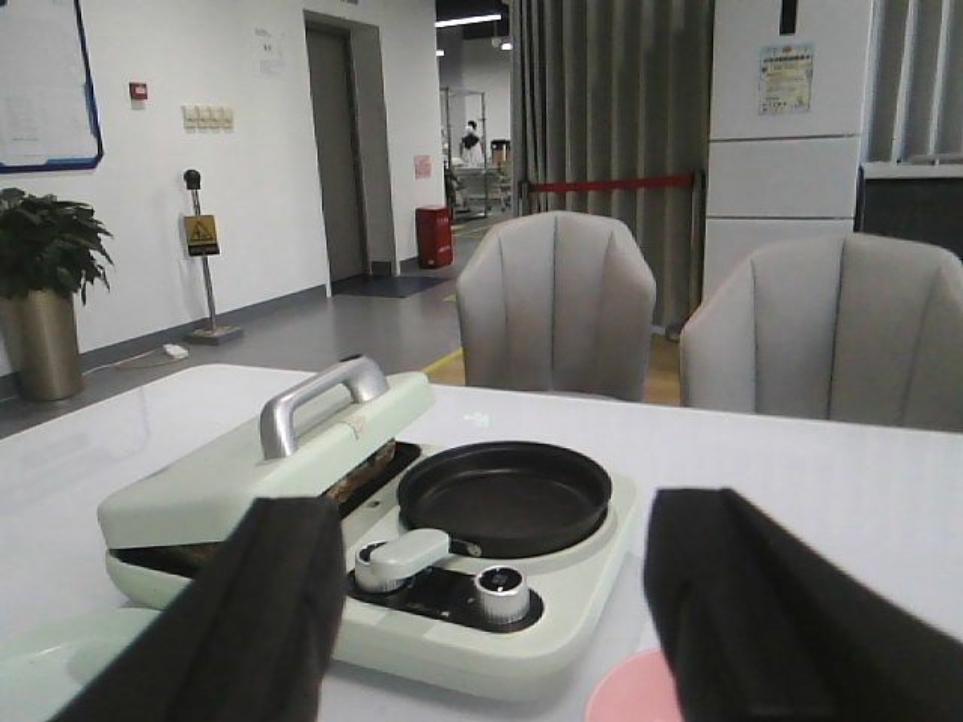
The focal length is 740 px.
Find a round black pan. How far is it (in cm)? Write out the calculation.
Pixel: (509, 500)
Edges: (399, 500), (608, 500)
Apparent span = 608 - 399 = 209 px
True span ~ 15.6 cm
Depth = focal length * true span / apparent span = 740 * 15.6 / 209 = 55.2 cm
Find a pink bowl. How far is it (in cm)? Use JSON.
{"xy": [637, 691], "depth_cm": 38.9}
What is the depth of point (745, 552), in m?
0.088
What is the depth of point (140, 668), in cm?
6.7
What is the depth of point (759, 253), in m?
1.331
